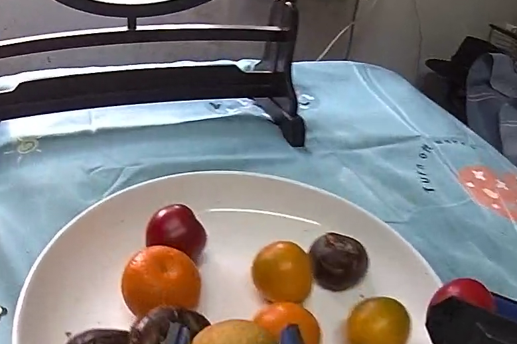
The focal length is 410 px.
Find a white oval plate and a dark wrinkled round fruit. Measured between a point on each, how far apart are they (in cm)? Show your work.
White oval plate: pixel (72, 290), depth ≈ 23.3 cm
Dark wrinkled round fruit: pixel (337, 257), depth ≈ 26.3 cm
Difference in the image plane ≈ 16.7 cm
Depth difference = 26.3 − 23.3 = 3.0 cm
Distance = √(difference in the image plane² + depth difference²) = √(16.7² + 3.0²) = 17.0 cm
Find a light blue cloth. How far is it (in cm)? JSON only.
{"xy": [389, 156], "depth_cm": 42.4}
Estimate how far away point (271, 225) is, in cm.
30.3
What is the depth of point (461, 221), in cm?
33.9
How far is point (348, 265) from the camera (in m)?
0.260
